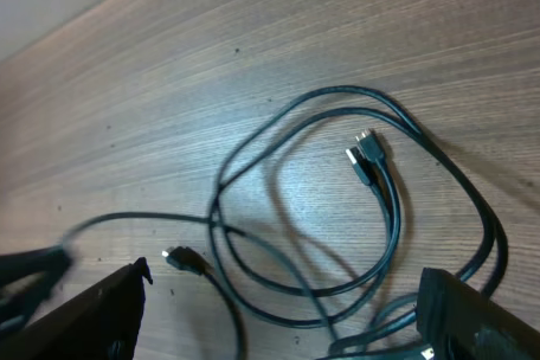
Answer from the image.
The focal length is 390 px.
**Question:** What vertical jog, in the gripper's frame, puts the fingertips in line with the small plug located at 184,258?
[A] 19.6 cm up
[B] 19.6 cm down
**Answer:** [B]

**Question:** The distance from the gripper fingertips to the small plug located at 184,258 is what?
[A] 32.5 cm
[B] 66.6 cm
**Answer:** [A]

